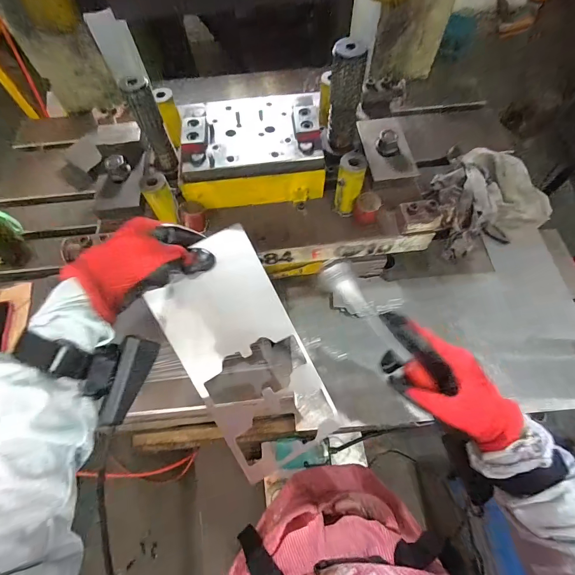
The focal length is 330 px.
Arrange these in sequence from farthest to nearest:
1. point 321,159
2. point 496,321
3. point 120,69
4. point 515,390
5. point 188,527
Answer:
point 188,527 > point 120,69 > point 496,321 > point 515,390 > point 321,159

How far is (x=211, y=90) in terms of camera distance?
131.0 centimetres

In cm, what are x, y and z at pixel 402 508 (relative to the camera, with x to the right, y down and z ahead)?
(20.2, 38.7, 57.4)

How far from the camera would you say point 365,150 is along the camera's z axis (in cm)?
60.3

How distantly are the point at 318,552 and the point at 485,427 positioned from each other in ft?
0.817

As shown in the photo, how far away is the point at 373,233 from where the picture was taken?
55.0cm

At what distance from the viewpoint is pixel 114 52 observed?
2.935ft

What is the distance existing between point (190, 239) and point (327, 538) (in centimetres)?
40.5

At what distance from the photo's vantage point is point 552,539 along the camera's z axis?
287 millimetres

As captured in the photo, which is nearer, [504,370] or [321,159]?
[321,159]

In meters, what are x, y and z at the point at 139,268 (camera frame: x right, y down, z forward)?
(-0.124, -0.016, 0.274)

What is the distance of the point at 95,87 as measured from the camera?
836mm

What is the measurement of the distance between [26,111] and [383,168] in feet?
3.653

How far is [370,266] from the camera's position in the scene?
0.599m

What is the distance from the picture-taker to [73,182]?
0.782m

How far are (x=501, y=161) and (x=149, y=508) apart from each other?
167.1 cm

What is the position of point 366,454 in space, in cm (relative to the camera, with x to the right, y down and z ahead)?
(31.0, 65.3, 127.9)

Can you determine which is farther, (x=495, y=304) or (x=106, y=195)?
(x=495, y=304)

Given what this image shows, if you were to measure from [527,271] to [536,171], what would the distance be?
2099 mm

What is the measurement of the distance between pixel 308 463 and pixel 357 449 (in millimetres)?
212

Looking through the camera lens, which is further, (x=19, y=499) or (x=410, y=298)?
(x=410, y=298)

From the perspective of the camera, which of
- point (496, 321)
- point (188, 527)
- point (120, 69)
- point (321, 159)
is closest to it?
point (321, 159)

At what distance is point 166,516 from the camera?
4.338ft
